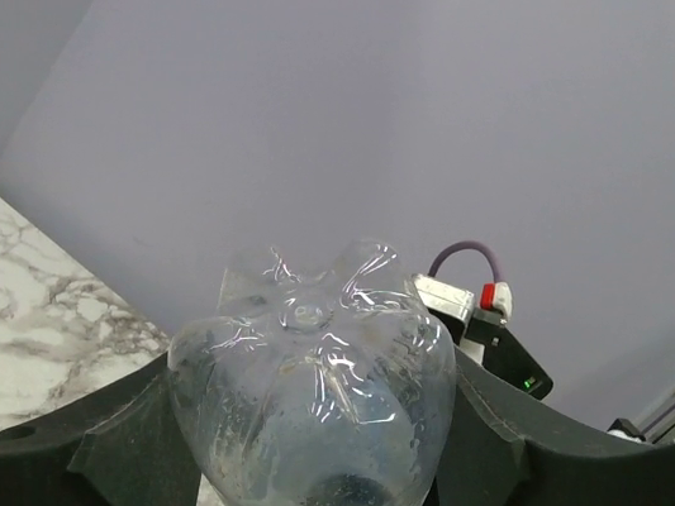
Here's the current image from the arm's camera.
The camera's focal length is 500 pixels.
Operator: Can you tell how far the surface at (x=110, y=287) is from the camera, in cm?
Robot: roughly 81.0 centimetres
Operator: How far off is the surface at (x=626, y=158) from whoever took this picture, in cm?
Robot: roughly 66.9 centimetres
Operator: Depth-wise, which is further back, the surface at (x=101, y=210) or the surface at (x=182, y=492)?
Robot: the surface at (x=101, y=210)
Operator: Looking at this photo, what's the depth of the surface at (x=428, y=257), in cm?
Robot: roughly 73.7 centimetres
